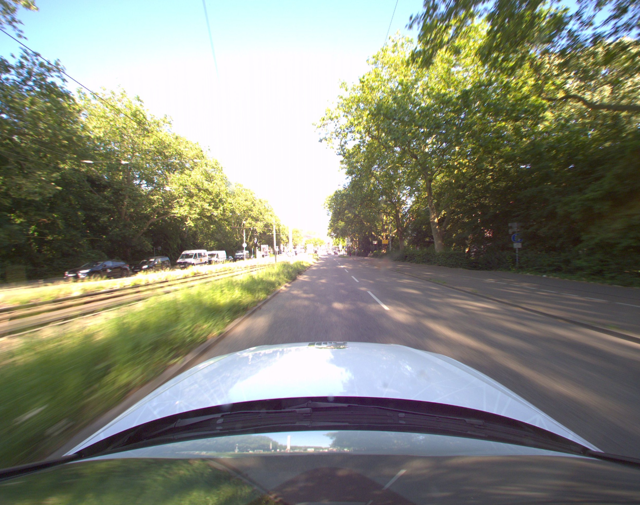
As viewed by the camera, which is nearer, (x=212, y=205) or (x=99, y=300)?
(x=99, y=300)

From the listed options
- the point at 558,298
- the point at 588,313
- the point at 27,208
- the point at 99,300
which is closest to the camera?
the point at 588,313

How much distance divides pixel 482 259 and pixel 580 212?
9.26 meters

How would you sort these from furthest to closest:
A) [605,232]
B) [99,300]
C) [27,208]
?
[27,208] → [605,232] → [99,300]

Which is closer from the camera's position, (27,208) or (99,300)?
(99,300)

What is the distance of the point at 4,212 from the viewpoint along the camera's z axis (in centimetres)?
1897

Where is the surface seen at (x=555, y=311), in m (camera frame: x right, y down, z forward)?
(5.45, 1.41, 5.65)

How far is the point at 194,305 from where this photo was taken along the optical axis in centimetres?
481

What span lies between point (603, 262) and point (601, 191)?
2866mm

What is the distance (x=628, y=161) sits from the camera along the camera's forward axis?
829 centimetres

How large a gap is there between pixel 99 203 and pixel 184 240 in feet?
58.5

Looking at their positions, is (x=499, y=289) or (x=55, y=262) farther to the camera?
(x=55, y=262)

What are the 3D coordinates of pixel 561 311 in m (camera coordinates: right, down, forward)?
(5.55, 1.39, 5.60)

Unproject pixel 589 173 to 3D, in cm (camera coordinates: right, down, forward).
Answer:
(1300, -375, 1174)

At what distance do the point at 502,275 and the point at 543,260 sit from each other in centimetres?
249

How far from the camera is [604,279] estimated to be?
9.48 m

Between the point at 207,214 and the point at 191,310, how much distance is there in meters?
29.2

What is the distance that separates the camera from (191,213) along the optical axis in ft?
94.2

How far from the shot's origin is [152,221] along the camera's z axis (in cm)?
3348

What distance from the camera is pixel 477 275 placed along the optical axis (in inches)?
503

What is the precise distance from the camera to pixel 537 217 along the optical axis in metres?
13.5

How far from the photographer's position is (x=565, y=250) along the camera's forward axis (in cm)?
1260

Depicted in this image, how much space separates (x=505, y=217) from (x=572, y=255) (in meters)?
6.00
